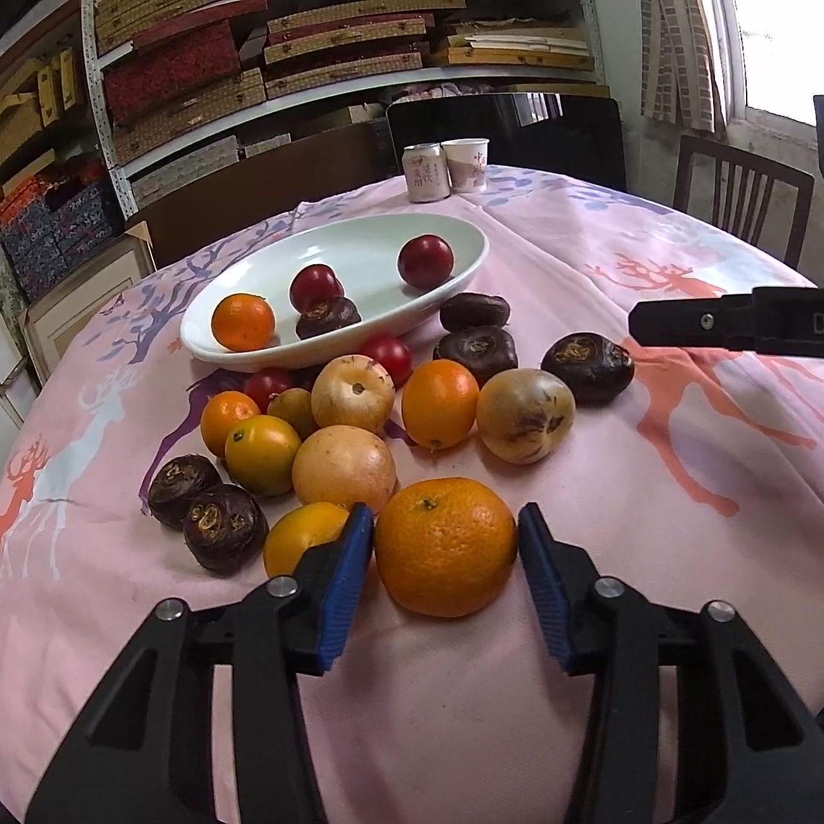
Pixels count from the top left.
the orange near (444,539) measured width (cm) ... 4
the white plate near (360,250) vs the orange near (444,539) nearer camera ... orange
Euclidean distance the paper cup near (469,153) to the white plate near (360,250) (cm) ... 27
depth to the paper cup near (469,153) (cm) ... 48
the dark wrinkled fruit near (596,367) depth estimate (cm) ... 18
